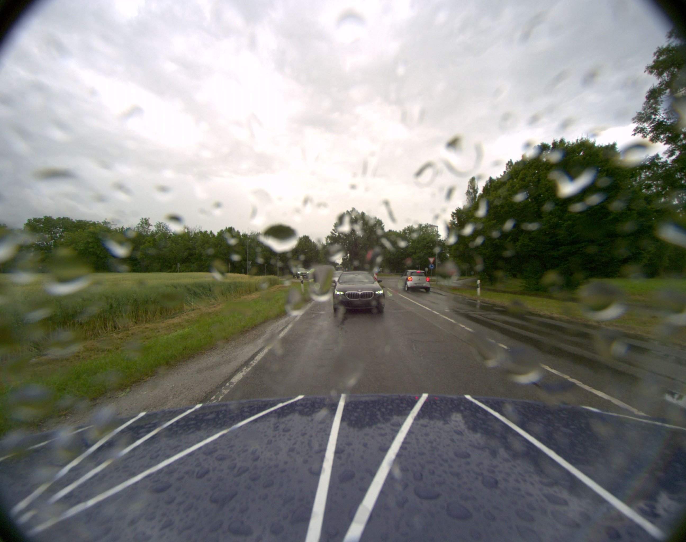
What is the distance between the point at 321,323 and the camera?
7.58 metres

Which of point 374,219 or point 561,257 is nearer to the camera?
point 561,257

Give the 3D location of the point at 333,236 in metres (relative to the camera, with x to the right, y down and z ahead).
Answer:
(-2.03, -6.64, 43.62)

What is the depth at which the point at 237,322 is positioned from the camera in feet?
23.6

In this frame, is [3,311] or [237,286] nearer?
[3,311]

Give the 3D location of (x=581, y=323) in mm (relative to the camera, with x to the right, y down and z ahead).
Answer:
(7243, 1526, 7356)

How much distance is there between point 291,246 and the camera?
204ft

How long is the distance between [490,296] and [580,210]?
22.7 feet

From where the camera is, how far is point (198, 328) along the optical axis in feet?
23.0

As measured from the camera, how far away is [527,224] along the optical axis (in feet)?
52.1

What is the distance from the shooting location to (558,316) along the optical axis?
855 cm

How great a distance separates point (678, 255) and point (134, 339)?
95.6 metres

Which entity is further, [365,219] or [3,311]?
[365,219]

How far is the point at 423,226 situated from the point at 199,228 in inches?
2718

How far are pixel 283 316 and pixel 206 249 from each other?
5586 centimetres

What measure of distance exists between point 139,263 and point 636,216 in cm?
8259

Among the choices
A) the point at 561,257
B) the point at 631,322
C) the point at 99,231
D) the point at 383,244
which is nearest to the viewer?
the point at 631,322

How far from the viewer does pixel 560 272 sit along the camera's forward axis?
48.8 ft

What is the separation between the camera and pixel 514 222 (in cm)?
1840

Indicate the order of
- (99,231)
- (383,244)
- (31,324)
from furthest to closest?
(99,231) > (383,244) > (31,324)

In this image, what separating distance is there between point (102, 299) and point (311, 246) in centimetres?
5692

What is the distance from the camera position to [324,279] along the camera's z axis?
26172mm

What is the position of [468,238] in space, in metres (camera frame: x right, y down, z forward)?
(11.11, -3.12, 21.61)
